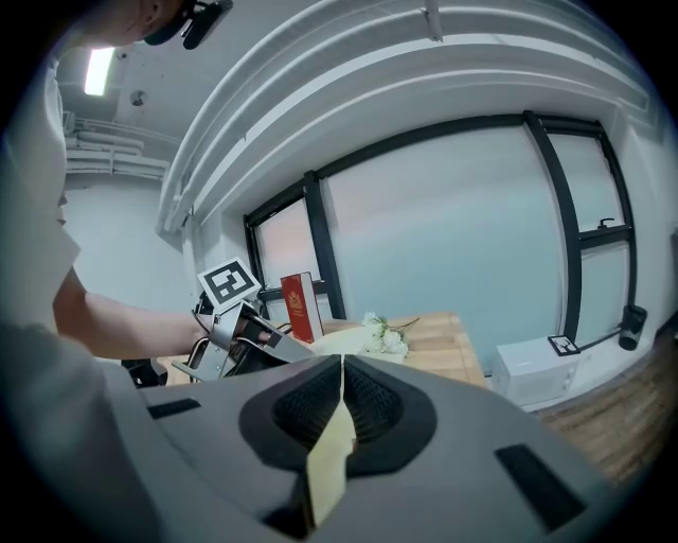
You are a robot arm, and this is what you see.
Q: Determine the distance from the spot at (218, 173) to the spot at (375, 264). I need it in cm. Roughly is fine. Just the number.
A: 151
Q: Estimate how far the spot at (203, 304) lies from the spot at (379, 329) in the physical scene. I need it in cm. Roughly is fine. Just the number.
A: 40
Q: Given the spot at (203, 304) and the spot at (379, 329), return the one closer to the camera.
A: spot at (203, 304)
